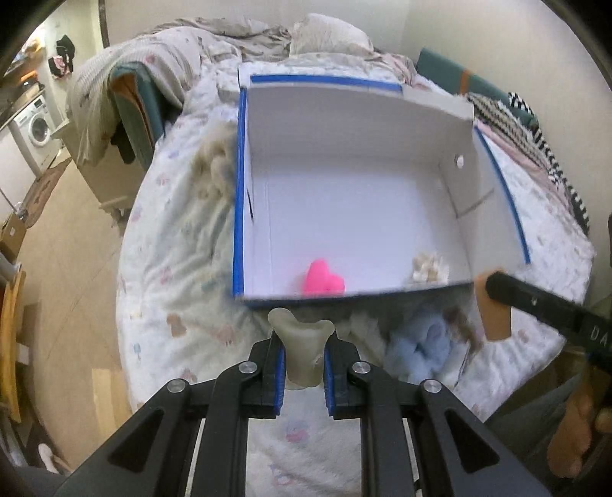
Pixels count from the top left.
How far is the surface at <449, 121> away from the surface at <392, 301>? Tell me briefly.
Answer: The direct distance between the surface at <449, 121> and the surface at <392, 301> works out to 27.5cm.
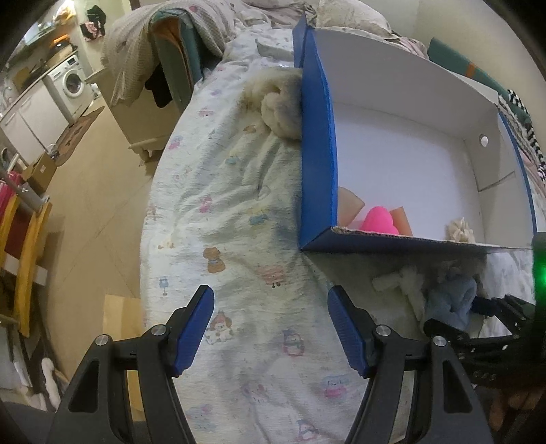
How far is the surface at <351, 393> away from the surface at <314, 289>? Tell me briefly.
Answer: The direct distance between the surface at <351, 393> and the surface at <314, 289> works out to 11.2cm.
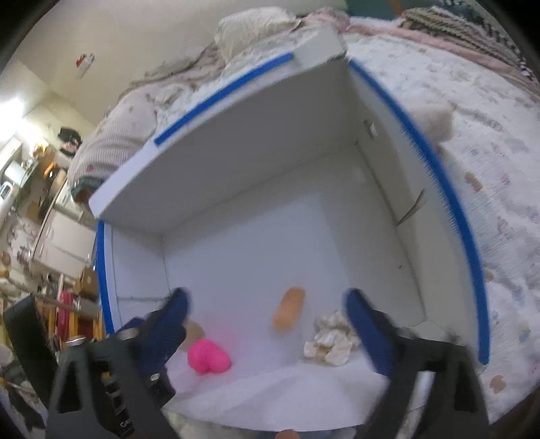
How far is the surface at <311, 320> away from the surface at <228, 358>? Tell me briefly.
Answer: The direct distance between the surface at <311, 320> and the surface at <228, 358> works out to 11.1cm.
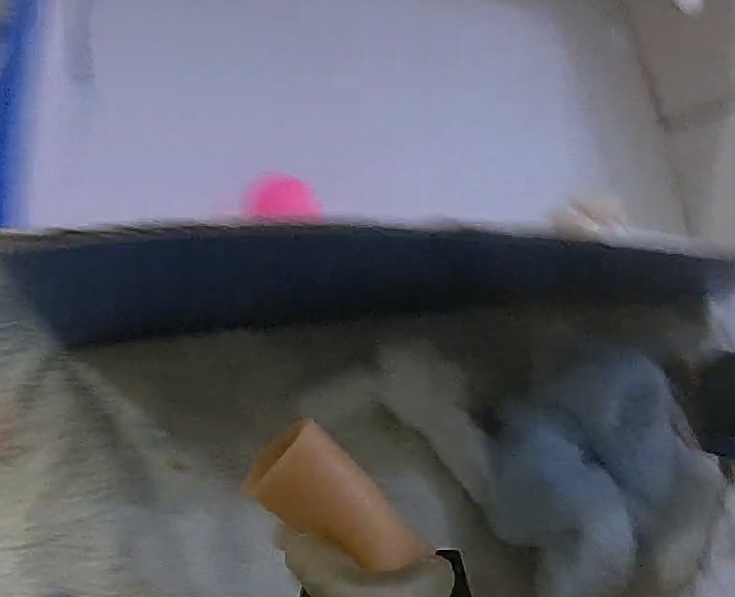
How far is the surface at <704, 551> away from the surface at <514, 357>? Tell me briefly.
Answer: The direct distance between the surface at <704, 551> and the surface at <514, 357> works out to 10.8cm.
